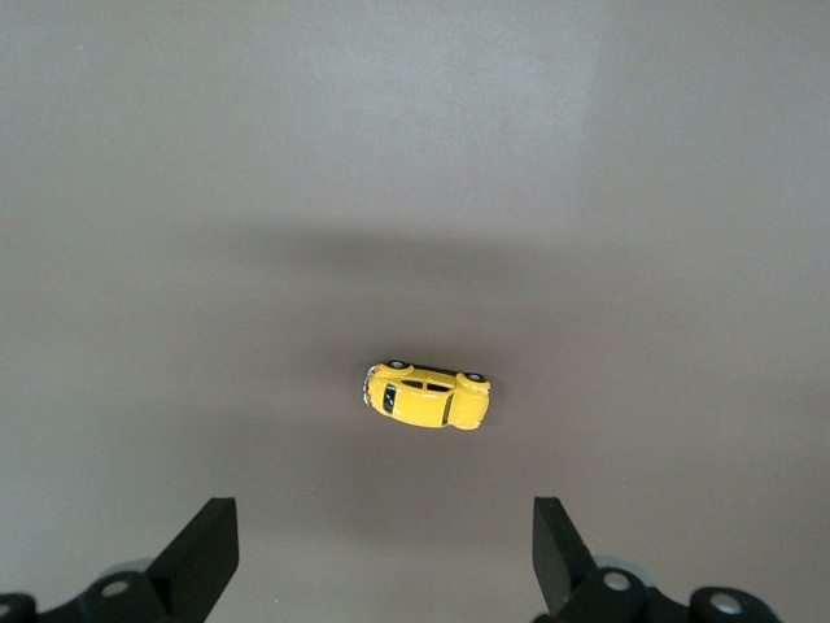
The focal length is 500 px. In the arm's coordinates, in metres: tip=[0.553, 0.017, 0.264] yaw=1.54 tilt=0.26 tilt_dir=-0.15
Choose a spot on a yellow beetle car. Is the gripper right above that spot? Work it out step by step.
Yellow beetle car: at (424, 396)
Going straight down, the gripper lands at: (415, 281)
Error right in the picture ≈ 0.007 m
Error up in the picture ≈ -0.087 m
Picture right, in the arm's axes = (cos(yaw), sin(yaw)) = (cos(1.54), sin(1.54)) = (0.031, 1.000)
Picture up, in the arm's axes = (-sin(yaw), cos(yaw)) = (-1.000, 0.031)
Move = error right × picture right + error up × picture up = 0.007 × (0.031, 1.000) + (-0.087) × (-1.000, 0.031) = (0.087, 0.004) m
Goal = tip + move = (0.553, 0.017) + (0.087, 0.004) = (0.640, 0.021) m
Length of the move = √(0.087² + 0.004²) = 0.087 m
Lined up (within 0.02 m)? 0.087 ≥ 0.02, so no
